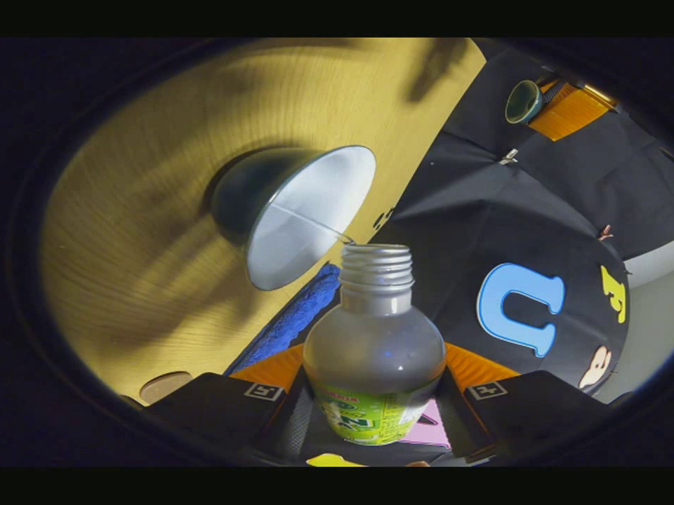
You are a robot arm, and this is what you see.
How far would I have to move to get from the spot at [378, 414] to the spot at [490, 348] in a straight line? No need to be exact. Answer in a sentence. Taking depth into account, the spot at [378, 414] and the spot at [490, 348] are 0.45 m apart.
Quick one: depth of the spot at [228, 385]? No need to be exact. Answer in a sentence. Looking through the camera, the spot at [228, 385] is about 0.07 m away.
Range to the spot at [378, 414]? No need to be exact. Answer in a sentence. The spot at [378, 414] lies at roughly 0.07 m from the camera.
Is the spot at [543, 303] at a shallower depth than the spot at [390, 341]? no
What distance separates the spot at [543, 303] from the spot at [228, 385]? No need to be exact. Answer in a sentence. The distance of the spot at [543, 303] from the spot at [228, 385] is about 0.68 m.
